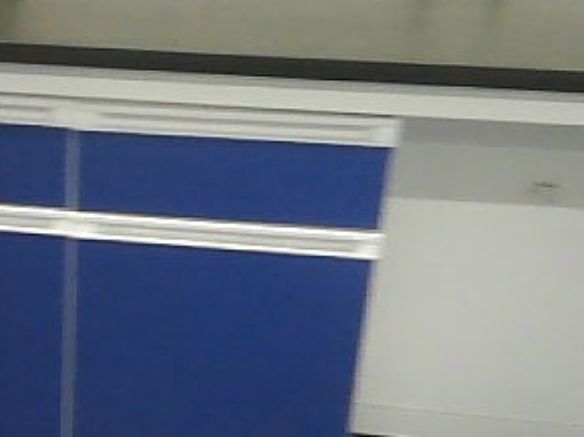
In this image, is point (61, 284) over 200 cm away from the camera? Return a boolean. False
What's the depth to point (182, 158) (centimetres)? About 121.7 cm.
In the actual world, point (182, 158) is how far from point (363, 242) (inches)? About 9.8 in.
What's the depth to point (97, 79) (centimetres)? About 116.2 cm.
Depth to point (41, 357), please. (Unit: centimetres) About 130.7 cm.
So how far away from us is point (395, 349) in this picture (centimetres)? About 170.7 cm.
